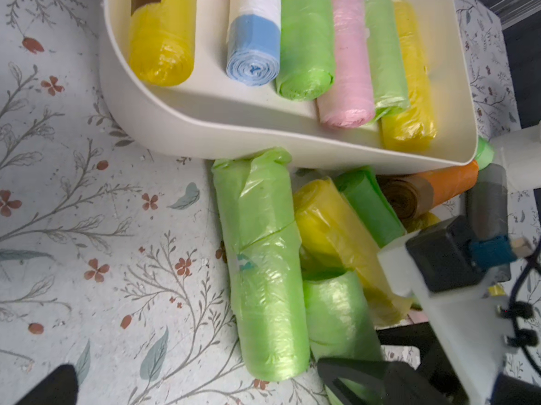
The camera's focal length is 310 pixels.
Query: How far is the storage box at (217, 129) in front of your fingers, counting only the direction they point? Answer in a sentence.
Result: Counting only the direction the gripper points, the storage box at (217, 129) is ahead of the jaw tips by 103 mm.
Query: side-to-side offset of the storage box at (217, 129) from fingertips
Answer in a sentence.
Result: Compared with the fingertips, the storage box at (217, 129) sits off to the side by 5 mm to the left.
